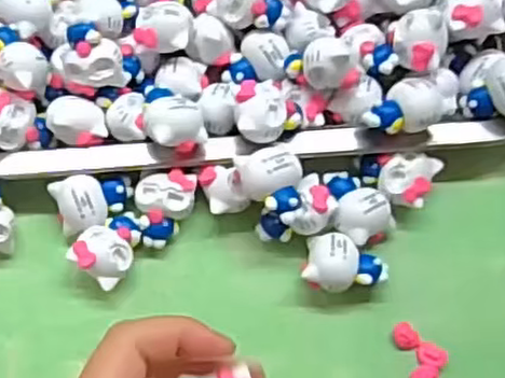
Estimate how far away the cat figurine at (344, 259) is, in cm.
31.0
